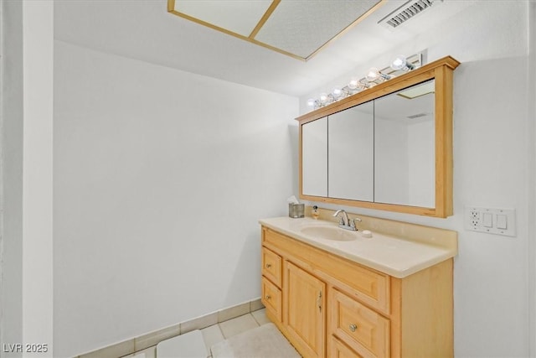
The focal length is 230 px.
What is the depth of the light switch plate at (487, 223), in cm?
112.7
